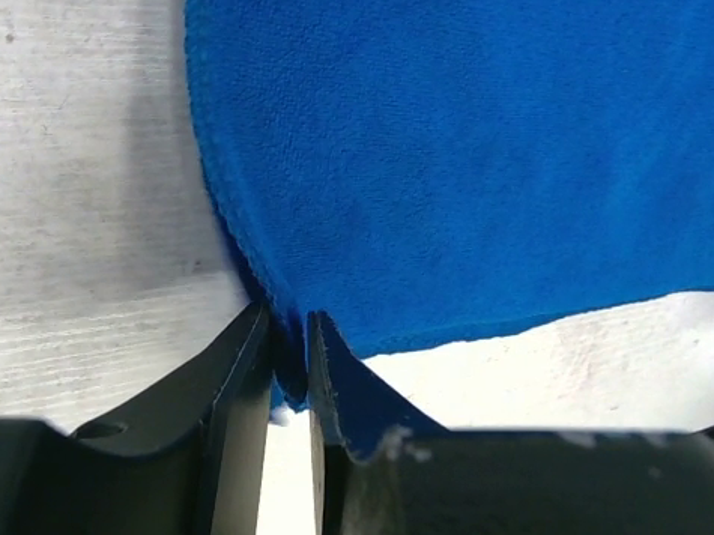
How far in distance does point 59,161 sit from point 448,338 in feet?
0.491

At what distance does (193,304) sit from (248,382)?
0.069 meters

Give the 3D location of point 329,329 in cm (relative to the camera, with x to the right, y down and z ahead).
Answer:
(-0.6, 1.3, 12.4)

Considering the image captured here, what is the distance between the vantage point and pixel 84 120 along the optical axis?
126 mm

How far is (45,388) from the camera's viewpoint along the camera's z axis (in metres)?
0.158

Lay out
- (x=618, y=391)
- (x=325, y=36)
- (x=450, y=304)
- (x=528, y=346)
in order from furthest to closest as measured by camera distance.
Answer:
(x=618, y=391) > (x=528, y=346) > (x=450, y=304) > (x=325, y=36)

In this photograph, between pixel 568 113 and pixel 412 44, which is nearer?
pixel 412 44

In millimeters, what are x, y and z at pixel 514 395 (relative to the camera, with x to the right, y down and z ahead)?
(72, 59, 281)

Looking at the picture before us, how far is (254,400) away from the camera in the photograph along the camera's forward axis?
11.5cm

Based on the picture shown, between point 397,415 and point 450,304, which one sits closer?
point 397,415

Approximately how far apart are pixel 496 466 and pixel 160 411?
0.195 ft

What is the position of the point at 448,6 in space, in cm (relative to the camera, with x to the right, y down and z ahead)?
(2.3, -6.5, 14.7)

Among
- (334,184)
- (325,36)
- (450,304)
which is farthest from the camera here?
(450,304)

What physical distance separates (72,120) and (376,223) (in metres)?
0.087

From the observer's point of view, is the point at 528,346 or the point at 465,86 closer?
the point at 465,86

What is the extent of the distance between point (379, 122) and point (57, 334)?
0.102 m

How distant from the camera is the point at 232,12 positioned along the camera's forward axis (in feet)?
0.408

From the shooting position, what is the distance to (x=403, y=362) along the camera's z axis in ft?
0.751

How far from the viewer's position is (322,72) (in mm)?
142

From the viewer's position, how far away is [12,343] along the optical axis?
14.6 centimetres

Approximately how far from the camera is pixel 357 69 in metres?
0.145

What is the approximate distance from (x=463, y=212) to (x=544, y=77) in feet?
0.149

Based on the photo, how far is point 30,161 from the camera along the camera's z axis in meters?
0.125
